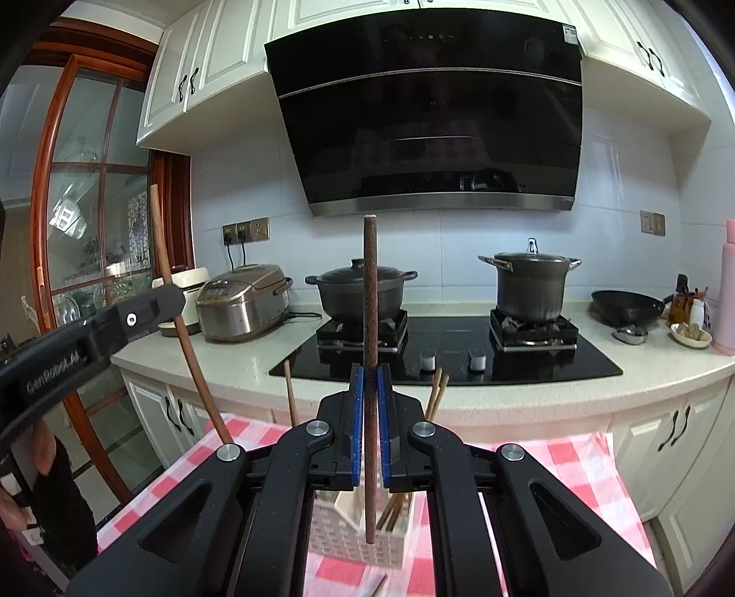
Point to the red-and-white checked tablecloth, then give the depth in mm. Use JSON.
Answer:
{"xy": [565, 464], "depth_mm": 345}

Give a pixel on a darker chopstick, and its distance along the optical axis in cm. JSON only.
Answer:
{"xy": [370, 294], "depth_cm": 11.7}

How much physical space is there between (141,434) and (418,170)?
1839mm

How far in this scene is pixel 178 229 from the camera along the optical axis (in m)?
1.152

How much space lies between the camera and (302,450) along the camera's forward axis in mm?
68

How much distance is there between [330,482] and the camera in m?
0.065

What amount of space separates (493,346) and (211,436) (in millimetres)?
699

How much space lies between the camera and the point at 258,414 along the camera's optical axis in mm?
571

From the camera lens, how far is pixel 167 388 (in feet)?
2.162

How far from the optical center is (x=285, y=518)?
1.84 inches

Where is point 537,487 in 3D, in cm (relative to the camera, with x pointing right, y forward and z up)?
(4.4, 5.3, -4.8)

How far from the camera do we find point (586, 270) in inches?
33.14

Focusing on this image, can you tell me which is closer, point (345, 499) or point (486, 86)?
point (345, 499)

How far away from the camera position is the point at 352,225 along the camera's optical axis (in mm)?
1020

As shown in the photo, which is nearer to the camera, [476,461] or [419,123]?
[476,461]

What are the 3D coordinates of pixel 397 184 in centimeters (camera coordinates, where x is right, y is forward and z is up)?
(8.7, 82.2, 36.9)

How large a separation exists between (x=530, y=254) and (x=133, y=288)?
68.61 inches

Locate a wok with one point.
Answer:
(627, 305)

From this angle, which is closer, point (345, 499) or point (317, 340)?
point (345, 499)

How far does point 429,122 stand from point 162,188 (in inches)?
49.99
